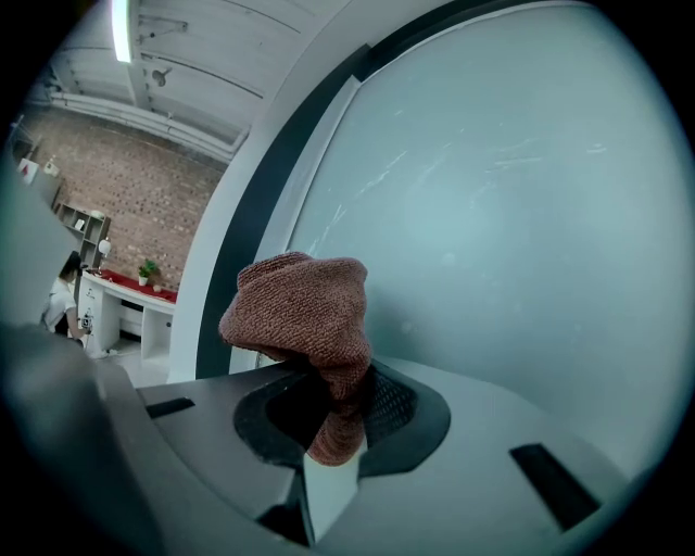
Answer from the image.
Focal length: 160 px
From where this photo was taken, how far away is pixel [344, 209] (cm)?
The camera sees pixel [344, 209] at a depth of 19.1 centimeters.
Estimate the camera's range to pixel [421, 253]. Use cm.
The depth of pixel [421, 253] is 10.1 centimeters.
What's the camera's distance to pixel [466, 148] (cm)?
Relative to the camera, pixel [466, 148] sits at a depth of 9.0 centimeters.
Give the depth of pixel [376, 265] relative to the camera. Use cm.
In this image, the depth of pixel [376, 265] is roughly 12.8 centimeters.
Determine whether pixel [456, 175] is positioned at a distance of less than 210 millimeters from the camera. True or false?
true
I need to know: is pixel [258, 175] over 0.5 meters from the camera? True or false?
false
